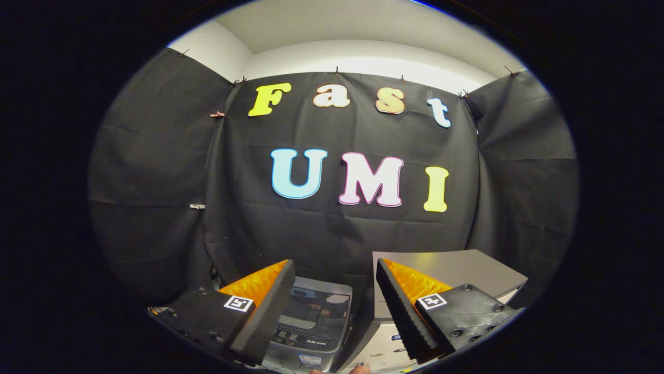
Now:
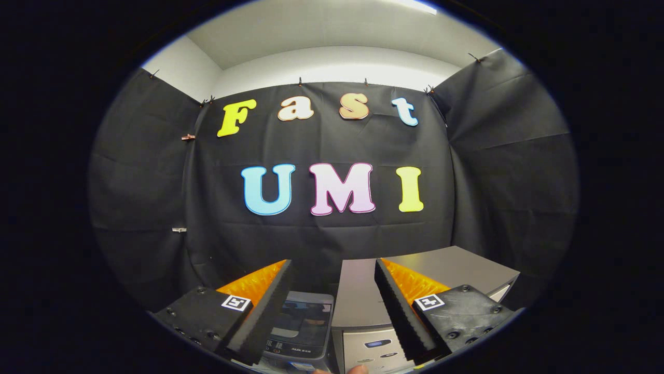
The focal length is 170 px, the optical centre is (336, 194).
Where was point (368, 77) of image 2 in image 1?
[404, 74]
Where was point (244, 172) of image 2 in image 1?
[273, 153]
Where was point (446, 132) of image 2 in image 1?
[476, 138]
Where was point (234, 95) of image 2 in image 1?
[267, 77]
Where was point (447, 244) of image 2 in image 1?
[462, 247]
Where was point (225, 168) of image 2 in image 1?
[254, 147]
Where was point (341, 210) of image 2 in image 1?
[368, 201]
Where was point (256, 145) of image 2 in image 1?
[288, 127]
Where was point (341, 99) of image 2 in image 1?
[377, 92]
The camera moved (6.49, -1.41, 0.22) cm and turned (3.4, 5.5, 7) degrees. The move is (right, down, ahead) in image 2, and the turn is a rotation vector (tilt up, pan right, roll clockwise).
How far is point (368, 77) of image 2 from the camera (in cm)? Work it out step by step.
Same point in image 1: (404, 74)
Lens distortion: too large to triangulate
Depth by eye ≈ 101.3 cm
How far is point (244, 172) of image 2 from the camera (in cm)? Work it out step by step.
Same point in image 1: (273, 153)
Lens distortion: too large to triangulate
Depth by eye ≈ 87.8 cm
